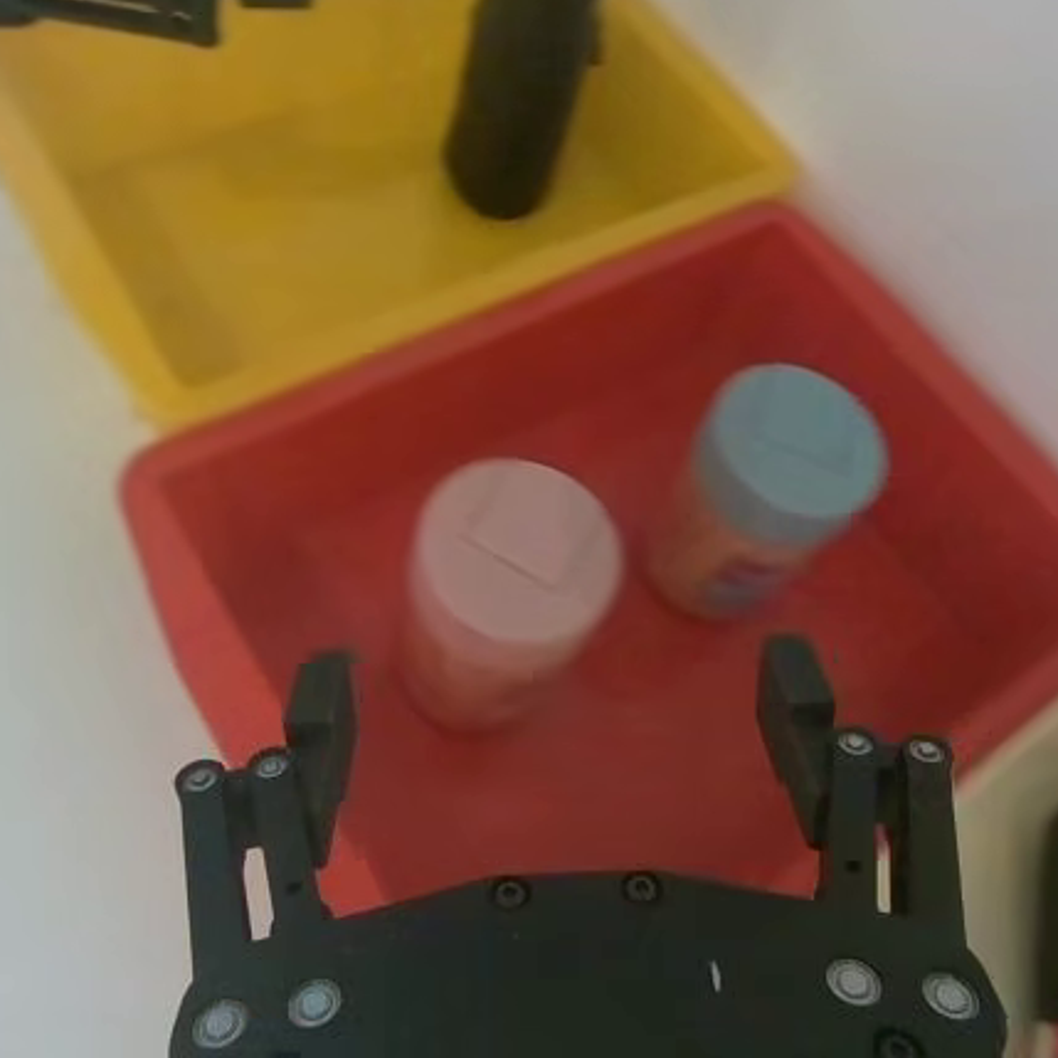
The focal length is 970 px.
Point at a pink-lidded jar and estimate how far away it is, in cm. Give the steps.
Position in the image: (514, 565)
Edge pixels: (410, 589), (609, 605)
Span in the image = sqrt((609 - 410)^2 + (605 - 589)^2) = 200 px
Actual span: about 4.7 cm
Depth = focal length * actual span / span in the image = 970 * 4.7 / 200 = 22.8 cm
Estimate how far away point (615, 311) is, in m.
0.313
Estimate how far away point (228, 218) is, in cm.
36.9
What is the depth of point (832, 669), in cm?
31.8
